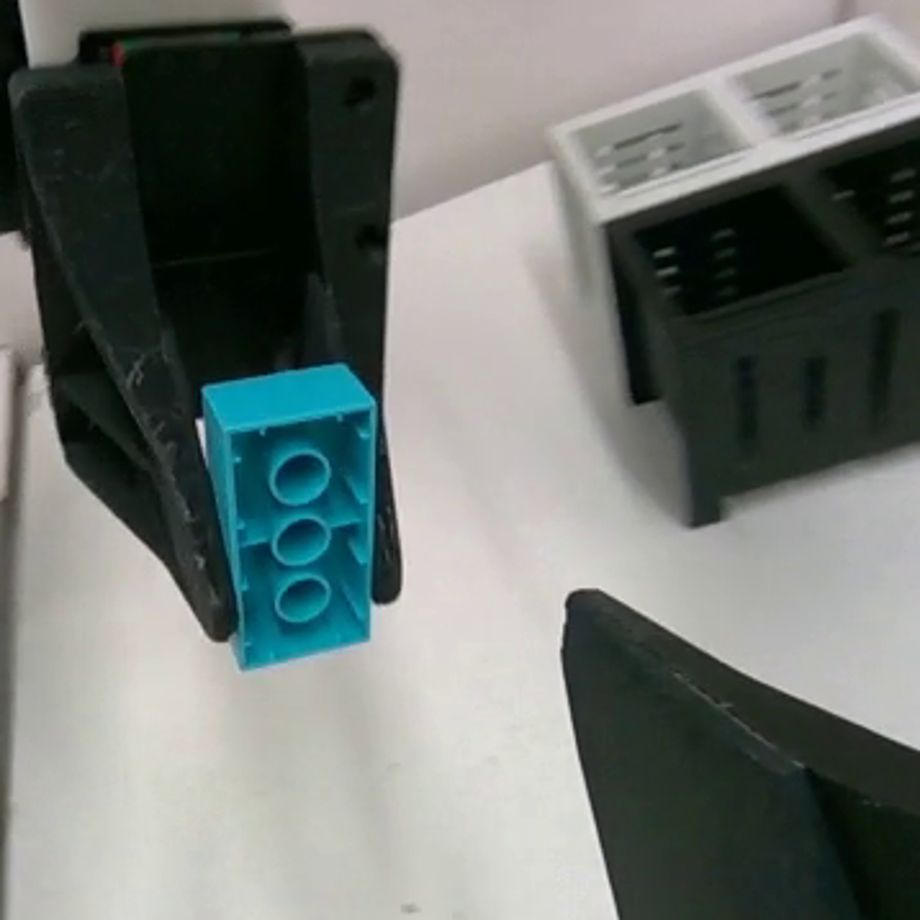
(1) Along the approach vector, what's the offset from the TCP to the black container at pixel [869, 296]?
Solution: 259 mm
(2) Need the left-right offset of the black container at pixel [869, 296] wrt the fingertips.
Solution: right by 247 mm
